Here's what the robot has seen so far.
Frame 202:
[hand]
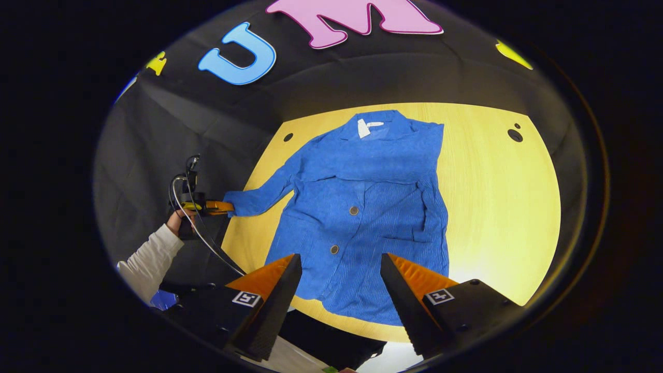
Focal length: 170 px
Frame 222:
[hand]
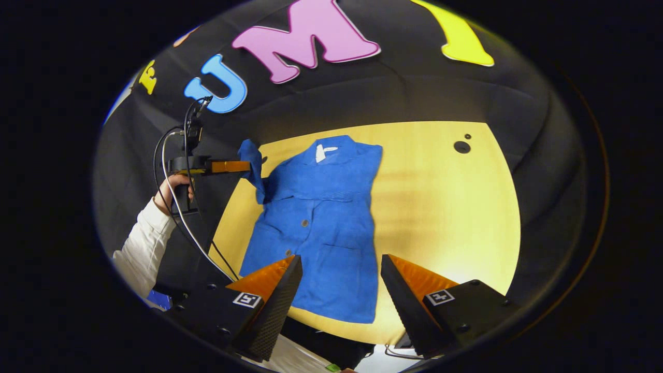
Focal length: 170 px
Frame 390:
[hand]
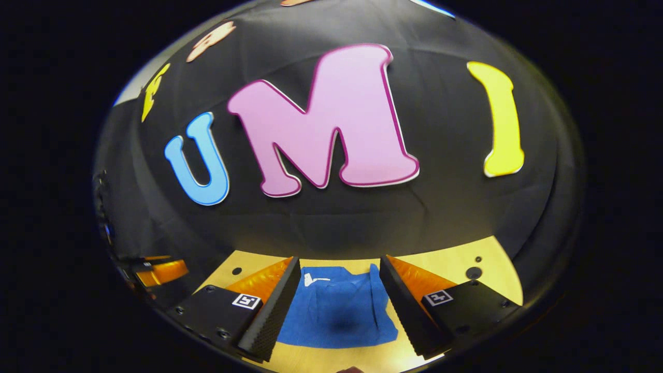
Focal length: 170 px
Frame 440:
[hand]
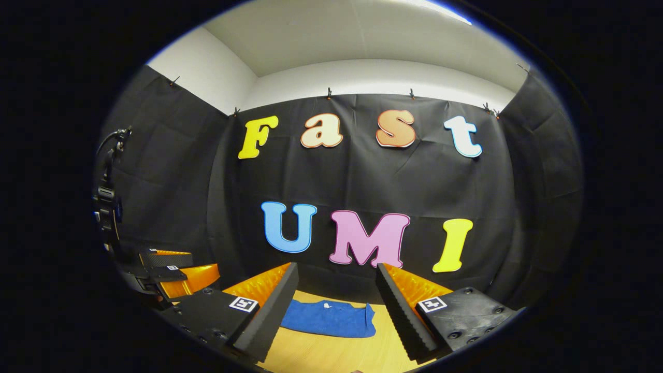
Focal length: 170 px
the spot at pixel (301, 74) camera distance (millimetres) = 1136
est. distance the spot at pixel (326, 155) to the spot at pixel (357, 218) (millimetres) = 365
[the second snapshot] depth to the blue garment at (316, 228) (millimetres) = 433
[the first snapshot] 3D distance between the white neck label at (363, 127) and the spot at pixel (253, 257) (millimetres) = 625
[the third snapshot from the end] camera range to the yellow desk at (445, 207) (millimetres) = 320
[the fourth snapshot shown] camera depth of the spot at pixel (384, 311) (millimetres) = 617
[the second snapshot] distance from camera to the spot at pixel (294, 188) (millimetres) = 562
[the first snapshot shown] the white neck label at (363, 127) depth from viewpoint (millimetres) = 499
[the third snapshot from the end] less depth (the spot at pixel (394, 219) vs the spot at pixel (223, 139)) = spot at pixel (394, 219)
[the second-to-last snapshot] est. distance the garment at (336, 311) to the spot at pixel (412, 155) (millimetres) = 436
